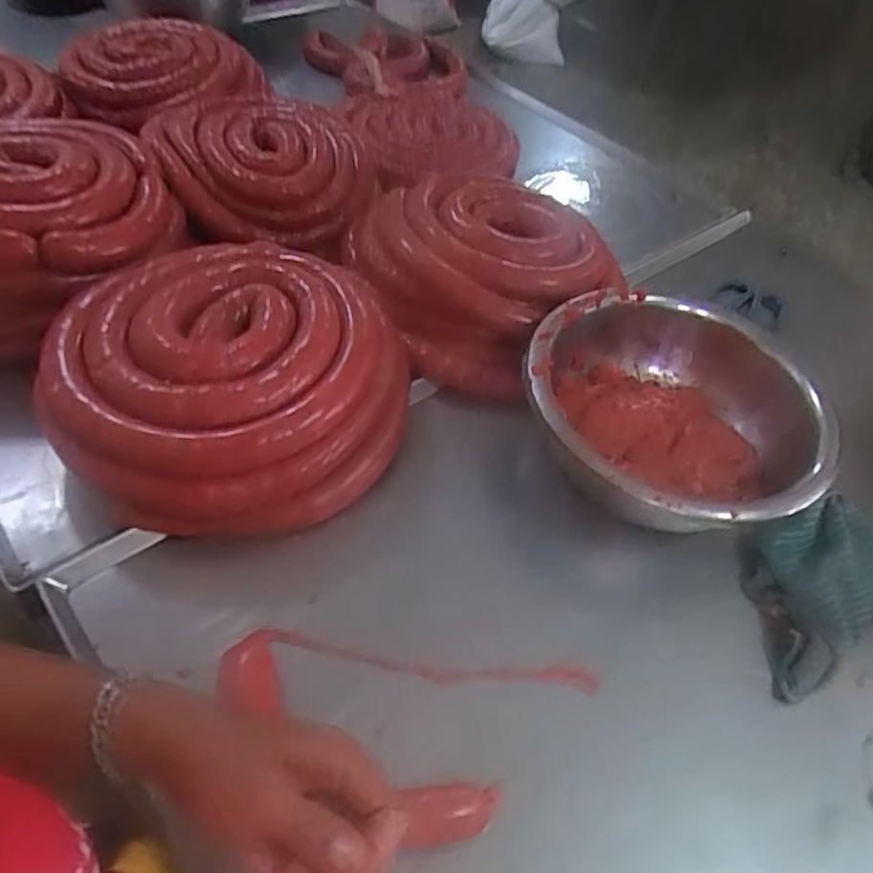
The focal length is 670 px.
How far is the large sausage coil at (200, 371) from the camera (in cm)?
64.6
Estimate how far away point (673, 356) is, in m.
0.599
